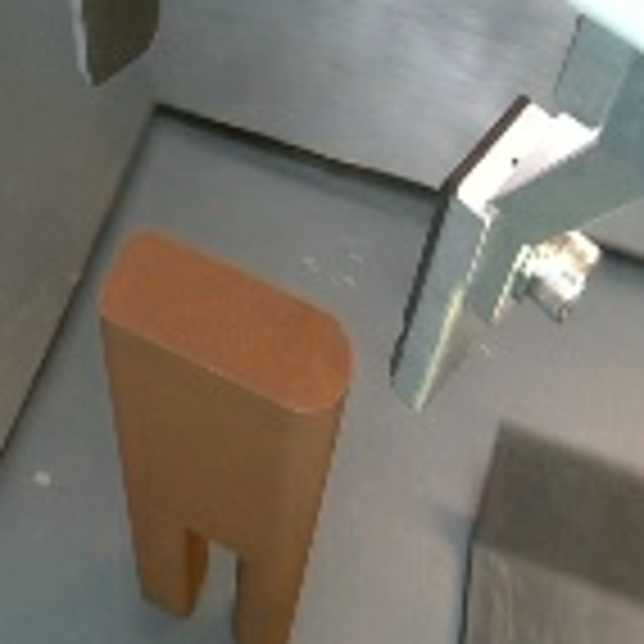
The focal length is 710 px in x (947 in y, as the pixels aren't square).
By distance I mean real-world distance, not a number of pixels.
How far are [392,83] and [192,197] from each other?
0.12 meters

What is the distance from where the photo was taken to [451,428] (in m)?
0.35

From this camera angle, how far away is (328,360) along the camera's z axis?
0.17 meters

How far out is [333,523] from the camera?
31.7 cm

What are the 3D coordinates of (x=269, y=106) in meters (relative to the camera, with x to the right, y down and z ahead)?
(-0.030, -0.092, 0.405)

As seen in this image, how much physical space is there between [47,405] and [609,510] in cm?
24.7

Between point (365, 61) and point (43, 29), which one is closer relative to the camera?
point (43, 29)

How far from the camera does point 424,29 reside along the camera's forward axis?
395mm

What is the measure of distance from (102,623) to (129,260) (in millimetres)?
154

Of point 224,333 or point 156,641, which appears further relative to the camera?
point 156,641

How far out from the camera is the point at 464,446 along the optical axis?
1.131 ft

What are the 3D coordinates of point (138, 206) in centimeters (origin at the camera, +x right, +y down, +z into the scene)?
(-10.2, -4.8, 38.4)

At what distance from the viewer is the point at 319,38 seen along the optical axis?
0.40m

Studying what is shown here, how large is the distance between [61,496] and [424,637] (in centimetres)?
16.1

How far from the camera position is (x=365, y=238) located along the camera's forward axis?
0.40 m

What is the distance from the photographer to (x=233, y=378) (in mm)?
166

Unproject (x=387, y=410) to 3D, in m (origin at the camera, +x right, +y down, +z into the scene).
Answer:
(0.030, 0.032, 0.347)

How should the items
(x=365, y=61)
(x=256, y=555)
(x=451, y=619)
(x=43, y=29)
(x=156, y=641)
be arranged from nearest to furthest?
(x=256, y=555) → (x=156, y=641) → (x=451, y=619) → (x=43, y=29) → (x=365, y=61)

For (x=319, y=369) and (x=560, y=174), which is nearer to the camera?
(x=560, y=174)

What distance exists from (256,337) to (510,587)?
184 millimetres

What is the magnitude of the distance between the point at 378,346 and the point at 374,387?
0.02 metres

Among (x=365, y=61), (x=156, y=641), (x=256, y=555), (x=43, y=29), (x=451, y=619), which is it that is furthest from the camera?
(x=365, y=61)

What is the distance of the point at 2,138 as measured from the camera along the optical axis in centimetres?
32.0
